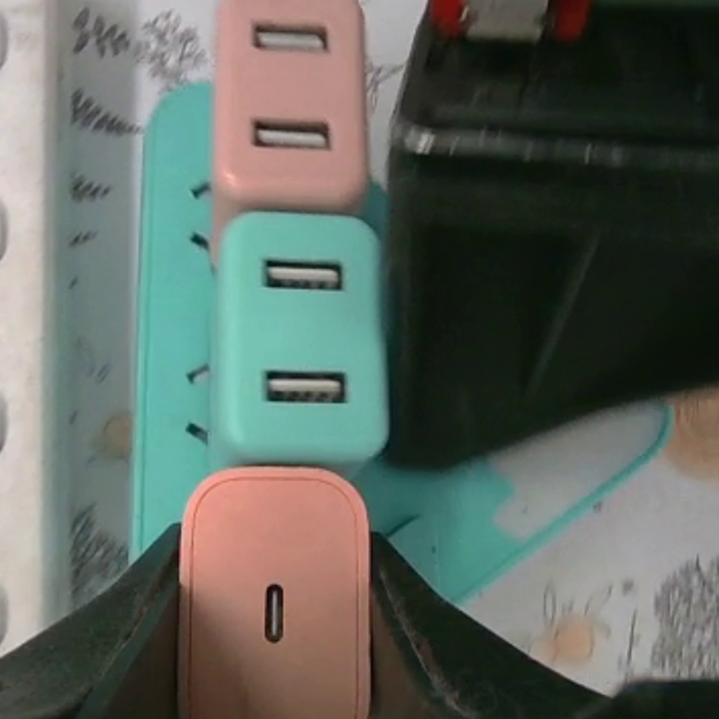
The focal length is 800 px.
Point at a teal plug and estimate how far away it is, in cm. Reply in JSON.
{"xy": [300, 339], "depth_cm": 12.0}
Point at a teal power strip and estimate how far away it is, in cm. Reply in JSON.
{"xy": [166, 326], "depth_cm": 17.0}
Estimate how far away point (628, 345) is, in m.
0.12
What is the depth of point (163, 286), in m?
0.17
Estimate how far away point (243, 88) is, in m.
0.13
